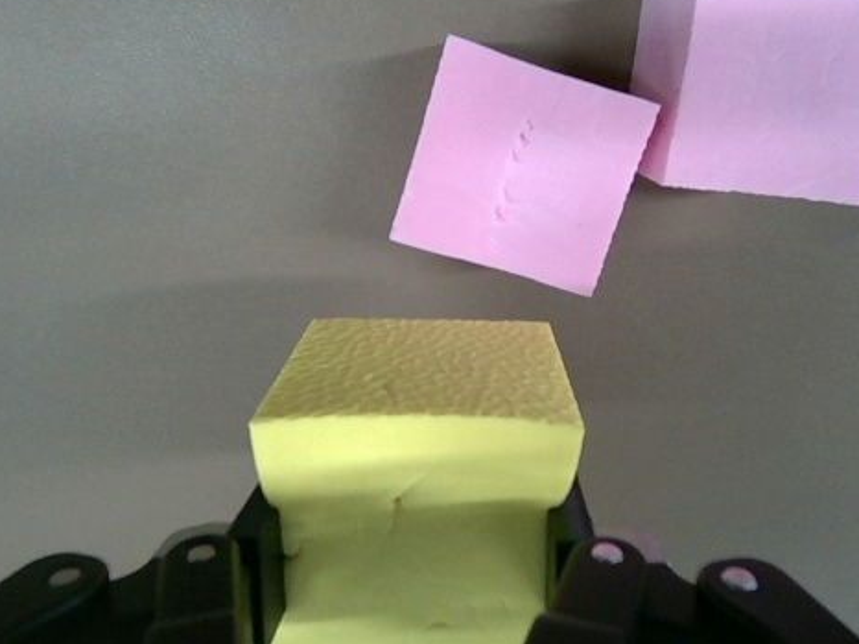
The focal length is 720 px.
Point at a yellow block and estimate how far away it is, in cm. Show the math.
Pixel: (417, 441)
Endpoints: (270, 500), (561, 500)
Apparent span = 561 - 270 = 291 px
Actual span ≈ 5.5 cm
Distance = focal length × actual span / apparent span = 720 × 5.5 / 291 = 13.6 cm
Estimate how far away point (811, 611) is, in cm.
10.0
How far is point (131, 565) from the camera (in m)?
0.305
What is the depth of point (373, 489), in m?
0.131
